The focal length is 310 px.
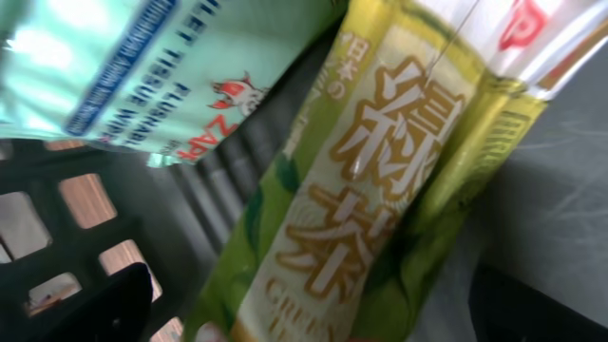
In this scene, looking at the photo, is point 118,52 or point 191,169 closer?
point 118,52

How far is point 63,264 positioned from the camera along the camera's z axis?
0.337 ft

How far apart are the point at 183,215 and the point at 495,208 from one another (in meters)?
0.119

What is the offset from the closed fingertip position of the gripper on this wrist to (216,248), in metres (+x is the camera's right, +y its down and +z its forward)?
(-0.038, 0.000, 0.040)

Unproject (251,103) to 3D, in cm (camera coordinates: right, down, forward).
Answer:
(-1.7, -2.1, 9.5)

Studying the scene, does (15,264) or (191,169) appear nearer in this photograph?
(15,264)

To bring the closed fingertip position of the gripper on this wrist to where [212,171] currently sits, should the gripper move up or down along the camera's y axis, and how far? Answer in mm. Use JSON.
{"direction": "up", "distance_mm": 34}

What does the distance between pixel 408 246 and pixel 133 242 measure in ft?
0.354

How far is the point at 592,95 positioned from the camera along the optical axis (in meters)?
0.080

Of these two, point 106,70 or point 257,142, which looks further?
point 257,142

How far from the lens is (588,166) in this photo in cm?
8.4

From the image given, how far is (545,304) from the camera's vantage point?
6.8cm

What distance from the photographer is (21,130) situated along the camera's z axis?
0.074 metres

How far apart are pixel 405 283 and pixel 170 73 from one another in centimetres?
7.5

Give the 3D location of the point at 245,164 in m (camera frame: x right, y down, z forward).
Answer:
(-0.024, -0.003, 0.122)

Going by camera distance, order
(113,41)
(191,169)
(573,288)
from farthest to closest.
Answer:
(191,169) > (573,288) > (113,41)

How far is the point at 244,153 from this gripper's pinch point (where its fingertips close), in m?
0.053

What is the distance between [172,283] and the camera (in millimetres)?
129

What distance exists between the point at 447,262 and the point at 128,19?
0.112 m

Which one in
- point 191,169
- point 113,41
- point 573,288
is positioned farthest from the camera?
point 191,169

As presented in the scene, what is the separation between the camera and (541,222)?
9.1cm

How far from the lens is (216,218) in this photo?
0.435 feet

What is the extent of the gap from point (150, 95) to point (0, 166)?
0.062 meters

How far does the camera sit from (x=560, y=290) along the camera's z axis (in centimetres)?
9.4

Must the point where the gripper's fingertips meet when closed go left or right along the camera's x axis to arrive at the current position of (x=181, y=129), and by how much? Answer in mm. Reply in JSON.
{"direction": "left", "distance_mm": 36}

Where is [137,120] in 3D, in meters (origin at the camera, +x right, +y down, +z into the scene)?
(-0.045, -0.014, 0.082)
